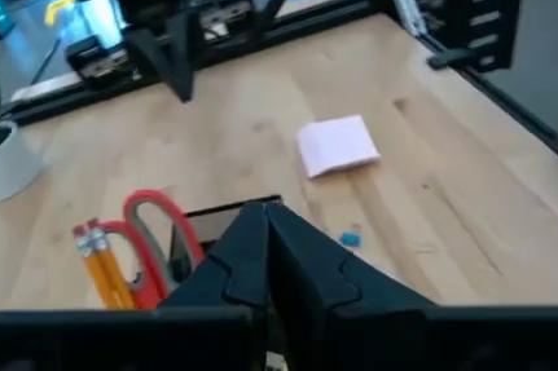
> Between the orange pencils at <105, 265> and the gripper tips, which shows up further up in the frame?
the gripper tips
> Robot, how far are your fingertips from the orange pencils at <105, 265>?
17.3cm
